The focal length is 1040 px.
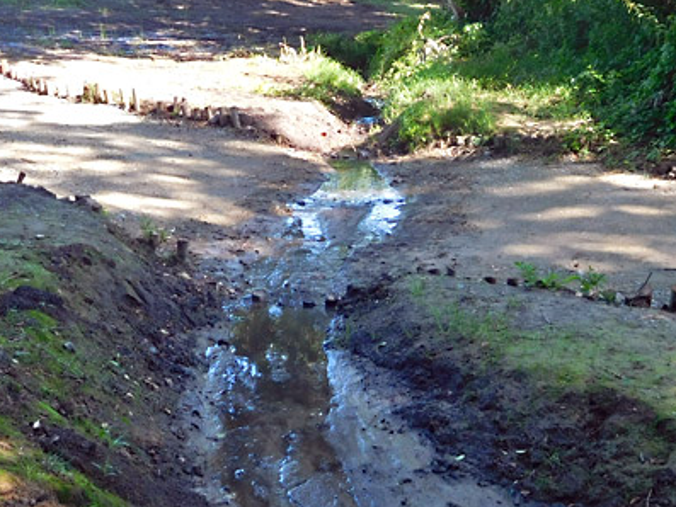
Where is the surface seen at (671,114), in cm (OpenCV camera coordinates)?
(367, -152, 1123)

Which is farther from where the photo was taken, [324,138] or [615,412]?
[324,138]

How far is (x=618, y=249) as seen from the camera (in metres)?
8.23

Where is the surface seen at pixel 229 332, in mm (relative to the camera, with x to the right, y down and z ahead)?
(-804, 589, 7780)

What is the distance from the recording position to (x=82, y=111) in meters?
13.8

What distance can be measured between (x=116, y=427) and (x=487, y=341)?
2286mm

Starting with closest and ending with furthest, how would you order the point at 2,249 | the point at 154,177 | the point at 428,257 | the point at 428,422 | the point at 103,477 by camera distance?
the point at 103,477 → the point at 428,422 → the point at 2,249 → the point at 428,257 → the point at 154,177

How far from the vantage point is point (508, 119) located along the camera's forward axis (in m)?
12.7

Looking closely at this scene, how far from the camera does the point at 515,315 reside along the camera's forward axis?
670cm

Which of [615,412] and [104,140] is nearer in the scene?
[615,412]

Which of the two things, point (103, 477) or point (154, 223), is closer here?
point (103, 477)

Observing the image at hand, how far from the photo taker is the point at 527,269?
7.51m

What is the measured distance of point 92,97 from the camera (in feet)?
47.4

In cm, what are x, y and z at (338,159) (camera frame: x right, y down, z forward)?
(1, -118, 1301)

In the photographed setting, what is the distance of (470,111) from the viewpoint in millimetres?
12755

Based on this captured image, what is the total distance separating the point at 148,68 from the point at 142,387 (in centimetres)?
1156

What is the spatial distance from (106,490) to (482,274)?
383 cm

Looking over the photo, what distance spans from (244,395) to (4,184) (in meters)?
3.52

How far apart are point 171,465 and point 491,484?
1.71 m

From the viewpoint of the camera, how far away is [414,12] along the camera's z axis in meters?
24.1

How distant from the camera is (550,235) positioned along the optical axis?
28.7ft

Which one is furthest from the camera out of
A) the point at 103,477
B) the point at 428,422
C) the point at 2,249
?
the point at 2,249

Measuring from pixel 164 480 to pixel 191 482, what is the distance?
20cm
